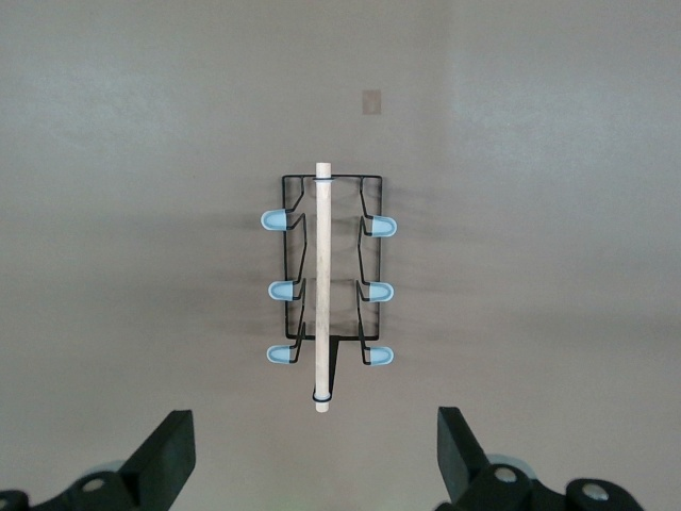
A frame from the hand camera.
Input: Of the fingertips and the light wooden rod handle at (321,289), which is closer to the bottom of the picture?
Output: the fingertips
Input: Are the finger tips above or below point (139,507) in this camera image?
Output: above
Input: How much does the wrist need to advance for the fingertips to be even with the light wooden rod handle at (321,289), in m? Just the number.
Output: 0.24
